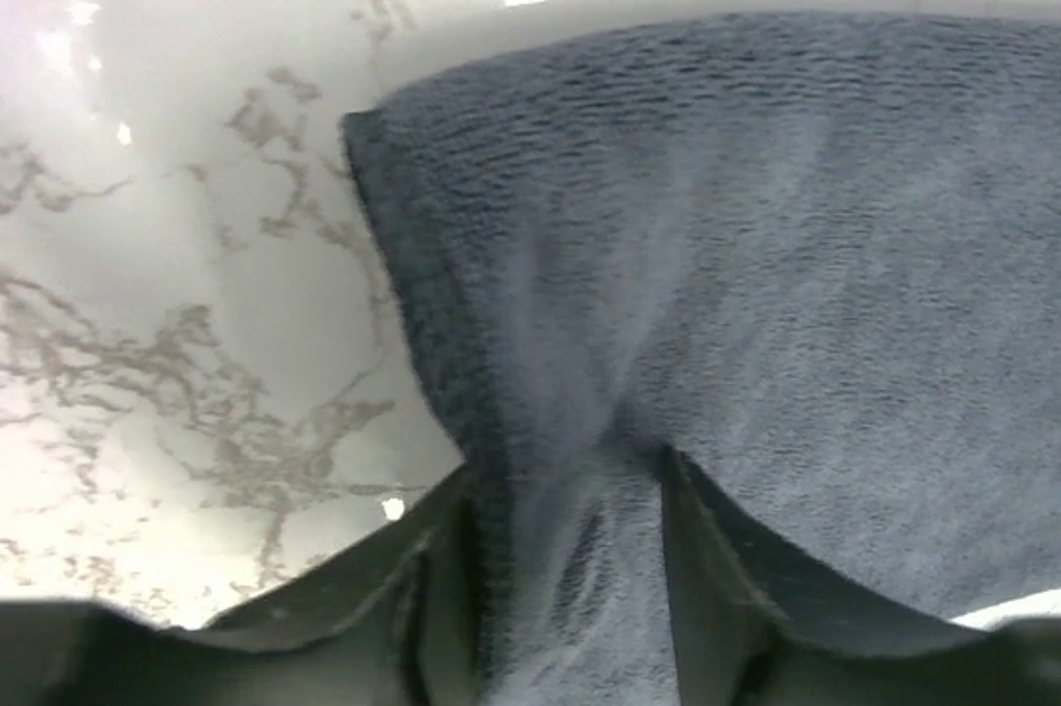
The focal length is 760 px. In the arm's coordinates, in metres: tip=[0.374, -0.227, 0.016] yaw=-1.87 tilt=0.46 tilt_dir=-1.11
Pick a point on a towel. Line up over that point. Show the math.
Towel: pixel (860, 260)
Going straight down, the gripper lands at: (571, 466)
Error right in the image ≈ 0.057 m
Error up in the image ≈ 0.037 m
Image right, in the arm's axes = (cos(yaw), sin(yaw)) = (cos(-1.87), sin(-1.87)) = (-0.295, -0.956)
Image up, in the arm's axes = (-sin(yaw), cos(yaw)) = (0.956, -0.295)
Move = error right × image right + error up × image up = 0.057 × (-0.295, -0.956) + 0.037 × (0.956, -0.295) = (0.019, -0.065) m
Target = tip + move = (0.374, -0.227) + (0.019, -0.065) = (0.393, -0.292) m
Distance to move = √(0.019² + (-0.065)²) = 0.068 m
Lined up already (within 0.02 m)? 0.068 ≥ 0.02, so no
